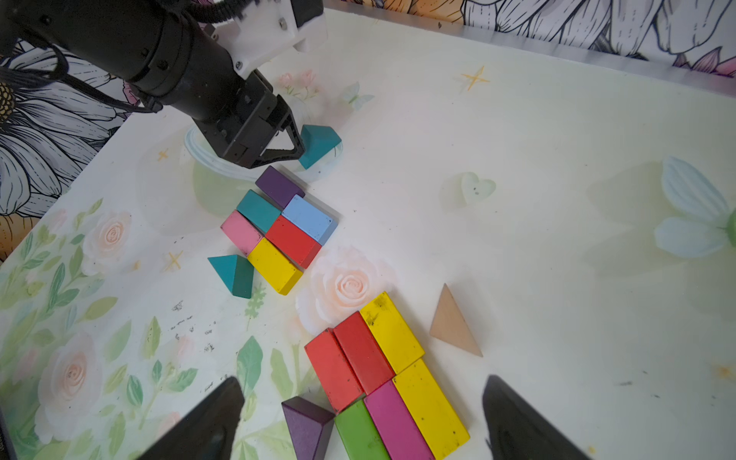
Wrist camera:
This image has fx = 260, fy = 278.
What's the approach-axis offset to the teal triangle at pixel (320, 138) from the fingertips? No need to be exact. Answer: Roughly 27 cm ahead of the tips.
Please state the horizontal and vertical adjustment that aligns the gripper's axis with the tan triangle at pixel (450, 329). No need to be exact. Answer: To line the gripper up with the tan triangle at pixel (450, 329) in its own frame, it should move 7 cm to the right and 6 cm down.
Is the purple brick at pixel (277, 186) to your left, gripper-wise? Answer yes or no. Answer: yes
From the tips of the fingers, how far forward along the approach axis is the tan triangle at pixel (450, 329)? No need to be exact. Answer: That'd be 9 cm.
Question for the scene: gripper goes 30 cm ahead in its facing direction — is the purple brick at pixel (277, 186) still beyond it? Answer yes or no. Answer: no
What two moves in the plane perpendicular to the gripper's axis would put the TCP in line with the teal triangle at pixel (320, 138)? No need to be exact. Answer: Go 5 cm to the left and 5 cm up.
